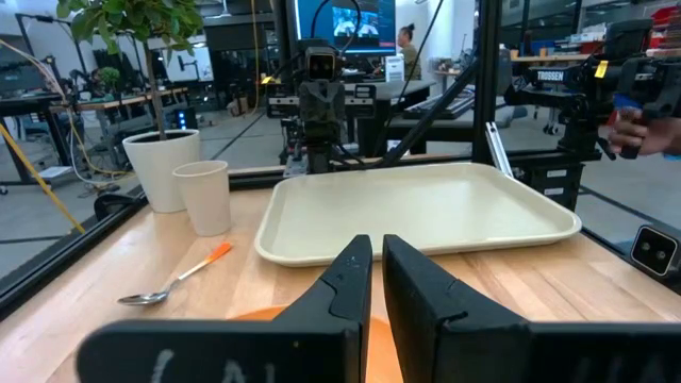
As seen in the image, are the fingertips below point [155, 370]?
no
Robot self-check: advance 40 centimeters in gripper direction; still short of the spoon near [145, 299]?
no
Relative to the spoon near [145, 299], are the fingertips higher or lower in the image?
higher
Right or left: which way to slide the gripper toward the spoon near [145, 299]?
left
